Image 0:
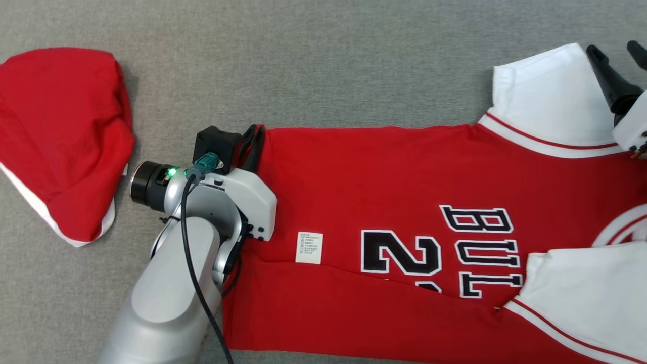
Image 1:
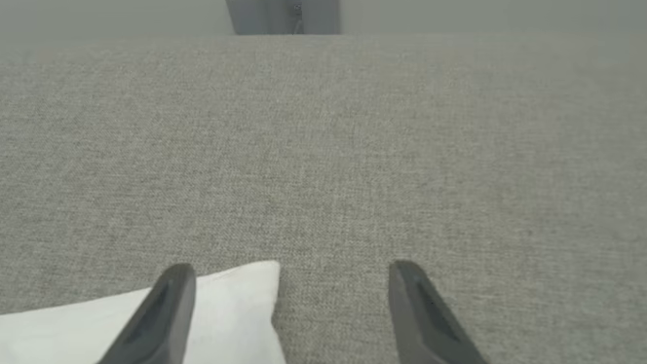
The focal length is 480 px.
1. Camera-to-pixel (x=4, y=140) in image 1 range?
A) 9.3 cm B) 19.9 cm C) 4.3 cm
B
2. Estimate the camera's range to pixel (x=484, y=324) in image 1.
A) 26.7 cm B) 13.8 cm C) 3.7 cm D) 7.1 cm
B
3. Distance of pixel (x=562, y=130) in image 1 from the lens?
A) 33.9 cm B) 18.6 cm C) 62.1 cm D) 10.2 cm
B
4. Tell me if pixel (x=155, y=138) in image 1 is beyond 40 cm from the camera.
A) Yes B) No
B
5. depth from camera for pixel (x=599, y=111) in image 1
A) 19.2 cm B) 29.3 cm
A
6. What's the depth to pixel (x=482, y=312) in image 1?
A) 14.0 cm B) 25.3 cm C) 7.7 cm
A
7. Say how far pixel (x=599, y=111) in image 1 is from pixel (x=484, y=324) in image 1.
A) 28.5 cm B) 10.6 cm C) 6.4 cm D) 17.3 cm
B
